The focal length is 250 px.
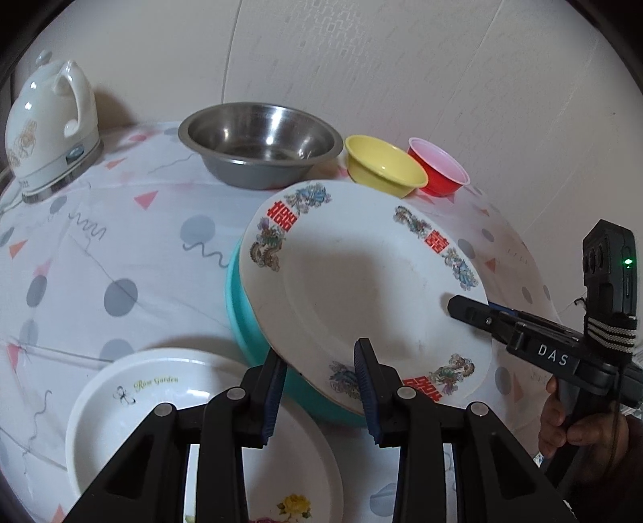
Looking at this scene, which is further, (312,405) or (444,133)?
(444,133)

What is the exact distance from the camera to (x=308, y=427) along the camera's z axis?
111mm

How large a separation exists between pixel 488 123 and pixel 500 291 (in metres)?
0.40

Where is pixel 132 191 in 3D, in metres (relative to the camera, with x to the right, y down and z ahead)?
(-0.191, -0.090, 0.185)

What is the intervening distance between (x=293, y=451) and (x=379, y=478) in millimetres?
63

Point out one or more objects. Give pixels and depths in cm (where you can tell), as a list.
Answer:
- red bowl (438, 169)
- table (121, 250): 15.1 cm
- white kettle (48, 125)
- teal plate (241, 322): 14.5 cm
- yellow bowl (382, 165)
- white floral plate (133, 406): 9.6 cm

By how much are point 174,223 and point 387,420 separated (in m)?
0.21

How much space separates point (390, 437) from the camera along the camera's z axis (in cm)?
6.7

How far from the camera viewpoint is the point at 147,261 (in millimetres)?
155

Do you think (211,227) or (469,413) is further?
(211,227)

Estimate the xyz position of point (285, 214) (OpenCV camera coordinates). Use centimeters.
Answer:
(-2.5, -4.8, 17.5)

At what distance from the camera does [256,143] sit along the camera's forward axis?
0.880 feet

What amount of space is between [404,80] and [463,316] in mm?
389

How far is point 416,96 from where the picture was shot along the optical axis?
32.4 cm

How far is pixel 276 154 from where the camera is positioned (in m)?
0.28

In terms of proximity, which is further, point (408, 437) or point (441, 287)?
point (441, 287)

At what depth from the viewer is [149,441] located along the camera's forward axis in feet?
0.17

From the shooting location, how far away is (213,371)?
0.372ft
